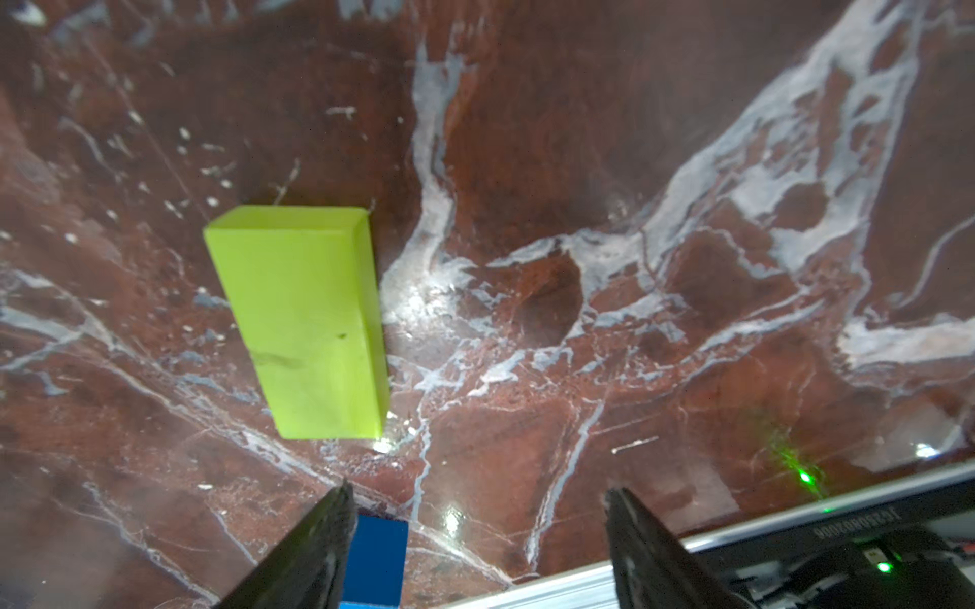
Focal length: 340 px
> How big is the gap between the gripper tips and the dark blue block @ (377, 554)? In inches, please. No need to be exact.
The dark blue block @ (377, 554) is 3 in away.
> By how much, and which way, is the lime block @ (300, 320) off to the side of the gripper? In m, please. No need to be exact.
It's 0.04 m left.
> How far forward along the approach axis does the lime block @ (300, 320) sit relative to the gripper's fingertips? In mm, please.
About 7 mm, forward only.
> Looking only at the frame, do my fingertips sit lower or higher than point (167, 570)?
In the frame, the fingertips appear higher than point (167, 570).
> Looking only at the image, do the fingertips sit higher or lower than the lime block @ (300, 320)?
The fingertips are lower in the image.
